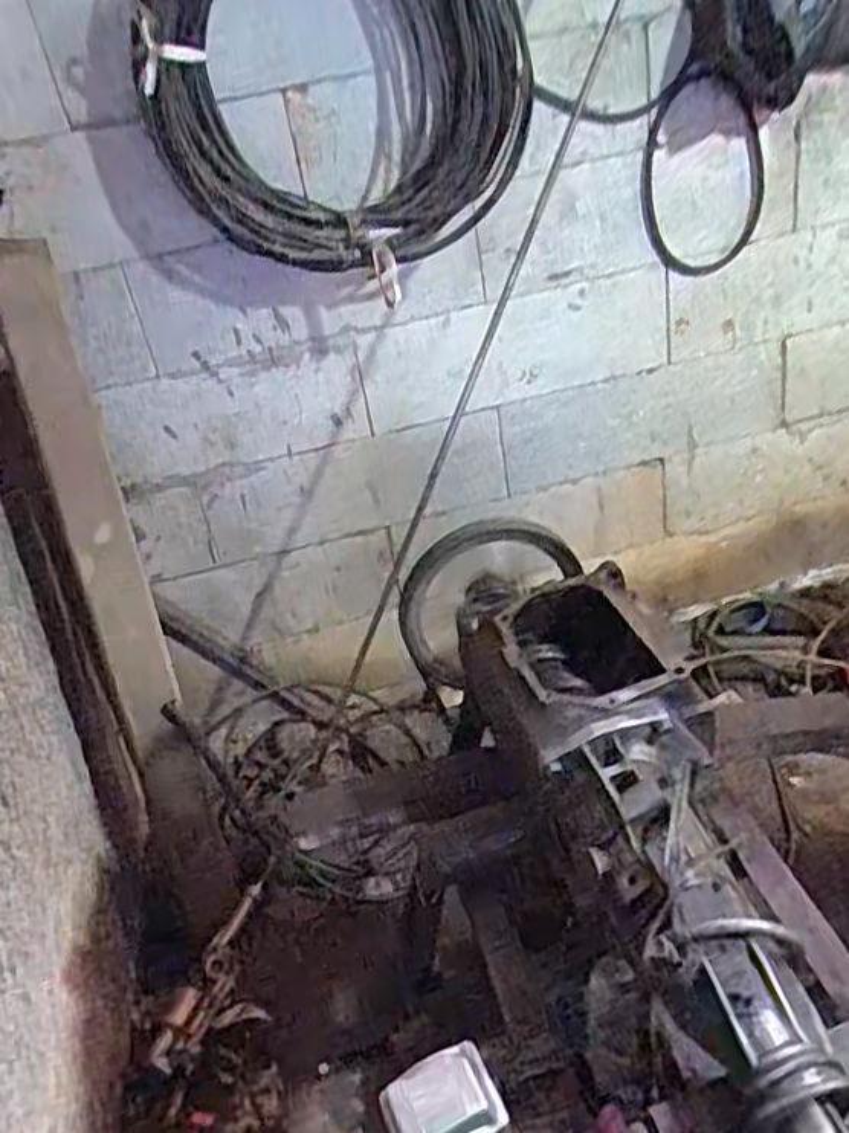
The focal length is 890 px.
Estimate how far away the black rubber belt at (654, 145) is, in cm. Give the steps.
Edge pixels: (701, 65), (701, 277)
Physical size: about 36.9 cm
Size in the image = 277 - 65 = 212 px
Depth = focal length * physical size / size in the image = 890 * 36.9 / 212 = 154.9 cm
